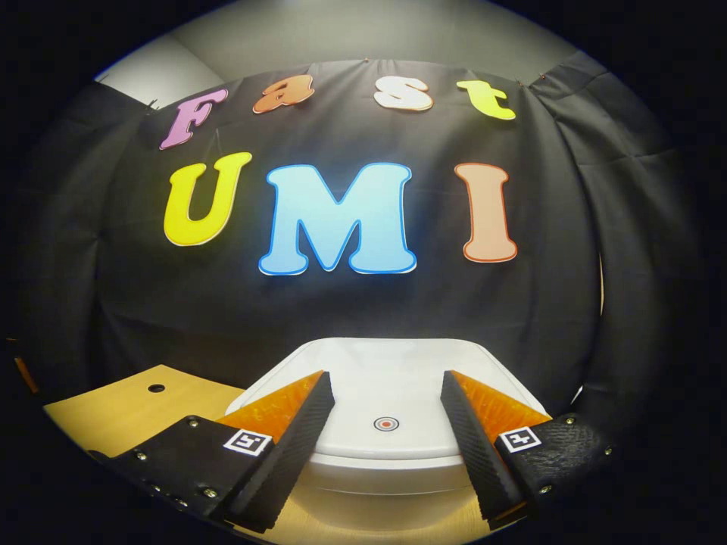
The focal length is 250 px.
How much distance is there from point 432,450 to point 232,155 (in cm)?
74.5

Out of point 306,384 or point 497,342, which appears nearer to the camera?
point 306,384

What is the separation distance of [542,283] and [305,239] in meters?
0.579

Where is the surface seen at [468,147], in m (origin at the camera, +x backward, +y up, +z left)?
(-0.514, 0.378, -0.264)

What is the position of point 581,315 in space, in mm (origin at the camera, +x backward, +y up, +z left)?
(-452, -132, -593)

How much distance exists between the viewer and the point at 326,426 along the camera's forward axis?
0.355 ft

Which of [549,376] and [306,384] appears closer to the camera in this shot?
[306,384]

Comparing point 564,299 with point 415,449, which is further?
point 564,299

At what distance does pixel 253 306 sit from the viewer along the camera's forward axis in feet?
1.639

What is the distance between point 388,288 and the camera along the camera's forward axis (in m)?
0.496

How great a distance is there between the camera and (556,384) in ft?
1.463

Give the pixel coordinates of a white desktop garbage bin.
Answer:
(382, 462)

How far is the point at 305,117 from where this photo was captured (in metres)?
0.531

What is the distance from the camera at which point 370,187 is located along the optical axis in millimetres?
499

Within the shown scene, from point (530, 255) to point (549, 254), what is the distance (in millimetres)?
62

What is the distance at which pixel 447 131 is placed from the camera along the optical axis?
518mm

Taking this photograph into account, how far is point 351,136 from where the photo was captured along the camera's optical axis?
522mm

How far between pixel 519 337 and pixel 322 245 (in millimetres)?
526
